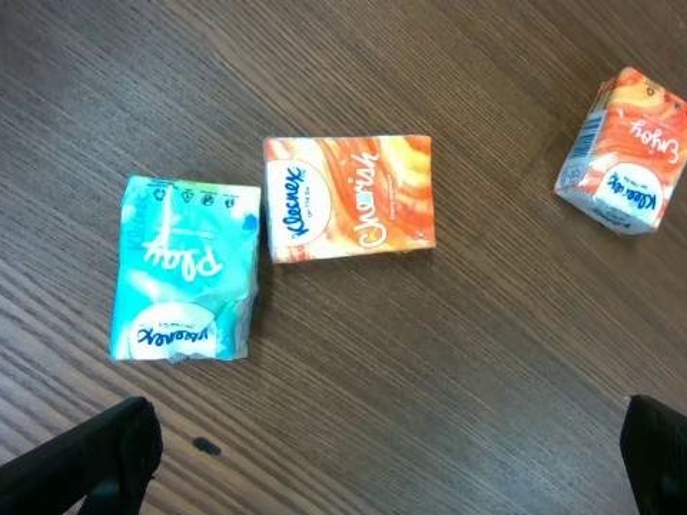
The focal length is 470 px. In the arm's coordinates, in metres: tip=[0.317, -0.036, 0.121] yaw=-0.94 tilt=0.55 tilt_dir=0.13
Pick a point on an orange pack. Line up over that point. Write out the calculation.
Orange pack: pixel (351, 206)
Spot straight below the gripper: (312, 333)
Error right in the picture ≈ 0.012 m
Error up in the picture ≈ 0.058 m
Picture right, in the arm's axes = (cos(yaw), sin(yaw)) = (cos(-0.94), sin(-0.94)) = (0.590, -0.808)
Picture up, in the arm's axes = (-sin(yaw), cos(yaw)) = (0.808, 0.590)
Move = error right × picture right + error up × picture up = 0.012 × (0.590, -0.808) + 0.058 × (0.808, 0.590) = (0.054, 0.025) m
Target = tip + move = (0.317, -0.036) + (0.054, 0.025) = (0.371, -0.011) m
Length of the move = √(0.054² + 0.025²) = 0.060 m
Lined up before moving (within 0.02 m)? 0.060 ≥ 0.02, so no
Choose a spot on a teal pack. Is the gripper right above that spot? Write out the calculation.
Teal pack: pixel (188, 221)
Spot straight below the gripper: (312, 333)
Error right in the picture ≈ -0.051 m
Error up in the picture ≈ 0.049 m
Picture right, in the arm's axes = (cos(yaw), sin(yaw)) = (cos(-0.94), sin(-0.94)) = (0.590, -0.808)
Picture up, in the arm's axes = (-sin(yaw), cos(yaw)) = (0.808, 0.590)
Move = error right × picture right + error up × picture up = -0.051 × (0.590, -0.808) + 0.049 × (0.808, 0.590) = (0.010, 0.070) m
Target = tip + move = (0.317, -0.036) + (0.010, 0.070) = (0.327, 0.034) m
Length of the move = √(0.010² + 0.070²) = 0.071 m
Lined up (within 0.02 m)? 0.071 ≥ 0.02, so no
